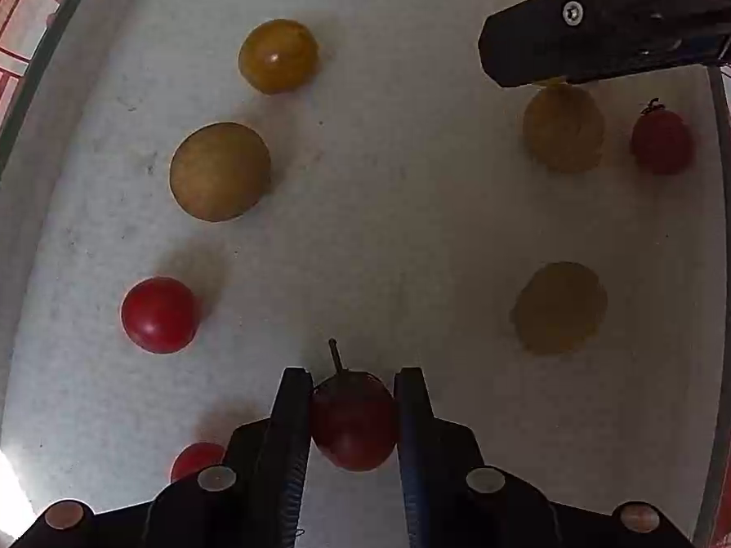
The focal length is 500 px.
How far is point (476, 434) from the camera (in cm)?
12.9
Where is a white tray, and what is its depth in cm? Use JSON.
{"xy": [407, 217], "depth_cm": 14.1}
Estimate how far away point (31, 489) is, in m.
0.115
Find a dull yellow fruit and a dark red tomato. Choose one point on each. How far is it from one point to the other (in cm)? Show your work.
Dull yellow fruit: at (220, 166), depth ≈ 12.0 cm
Dark red tomato: at (162, 317), depth ≈ 11.5 cm
Difference in the image plane ≈ 3.9 cm
Depth difference = 12.0 - 11.5 = 0.5 cm
Distance = sqrt(difference in the image plane^2 + depth difference^2) = sqrt(3.9^2 + 0.5^2) = 3.9 cm
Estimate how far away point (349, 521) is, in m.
0.121
